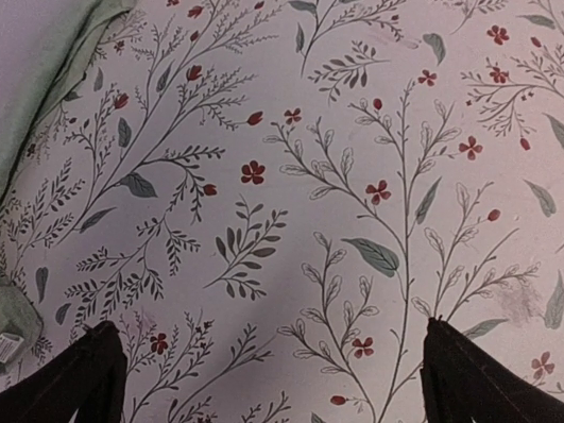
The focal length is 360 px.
Query: If this photo were flipped top-to-bottom, on which side of centre would the small white tag at (2,351) be: left or right? Answer in JSON.
Result: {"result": "left"}
Query: To set a cup down as far from the small white tag at (2,351) as possible, which side of the image should it go on, right or left? Answer in JSON.
Result: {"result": "right"}
